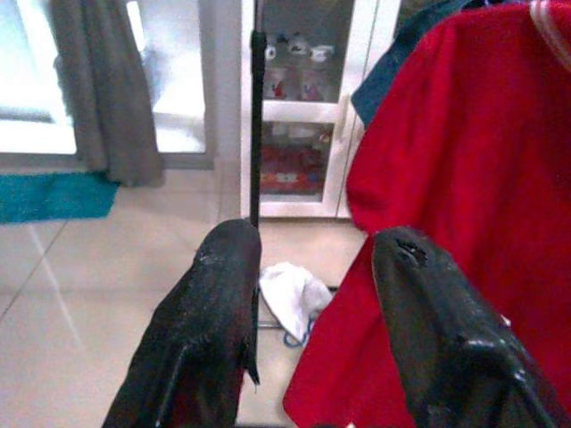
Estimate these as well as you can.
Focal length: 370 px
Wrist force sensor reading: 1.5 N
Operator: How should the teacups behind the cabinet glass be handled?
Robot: Hold them gently and keep them upright, since they may break easily.
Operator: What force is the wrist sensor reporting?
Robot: 1.5 N
Operator: Distance between the white cloth seen at (291, 294) and pixel (78, 54) please
Round it.
Robot: 89 centimetres
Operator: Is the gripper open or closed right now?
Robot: The gripper is open.
Operator: depth check: pixel (335, 69) vs pixel (227, 336), which is farther
Robot: pixel (335, 69)
Operator: camera to the white cloth seen at (291, 294) distance pls
Round it.
Robot: 96 centimetres
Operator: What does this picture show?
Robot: A robot's black gripper is in a room with a shiny tiled floor, hanging red fabric, a glass-fronted white cabinet and curtains by a window.
